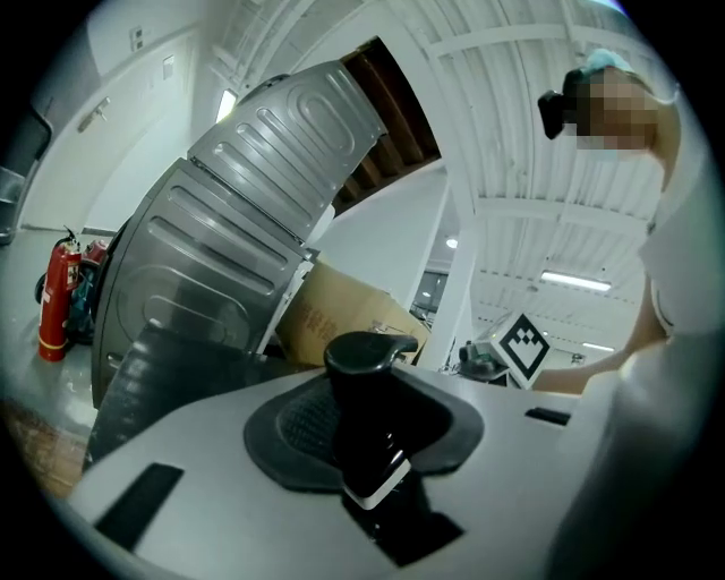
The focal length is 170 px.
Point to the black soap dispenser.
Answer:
(366, 414)

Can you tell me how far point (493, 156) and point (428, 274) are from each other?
3.526 m

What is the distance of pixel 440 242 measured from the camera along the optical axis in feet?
10.643

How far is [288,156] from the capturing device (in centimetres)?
46.6

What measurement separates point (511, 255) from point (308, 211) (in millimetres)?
3246

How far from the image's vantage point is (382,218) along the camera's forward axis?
170.0 cm

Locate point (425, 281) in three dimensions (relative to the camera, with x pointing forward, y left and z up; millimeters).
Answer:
(4518, -1810, 63)

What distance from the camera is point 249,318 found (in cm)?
48.6

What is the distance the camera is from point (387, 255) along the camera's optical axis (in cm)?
143.0

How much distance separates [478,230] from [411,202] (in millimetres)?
1096

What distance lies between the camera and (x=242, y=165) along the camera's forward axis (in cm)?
37.8

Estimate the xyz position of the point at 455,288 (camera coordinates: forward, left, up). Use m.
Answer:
(1.791, -1.095, -0.052)

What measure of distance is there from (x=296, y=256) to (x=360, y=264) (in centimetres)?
101.6

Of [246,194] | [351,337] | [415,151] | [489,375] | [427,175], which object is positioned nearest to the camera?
[351,337]

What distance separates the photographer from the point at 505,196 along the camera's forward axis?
5.055 ft

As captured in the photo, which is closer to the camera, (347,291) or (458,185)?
(347,291)

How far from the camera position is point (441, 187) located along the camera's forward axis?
1449 mm

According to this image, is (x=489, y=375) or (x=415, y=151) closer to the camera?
(x=489, y=375)
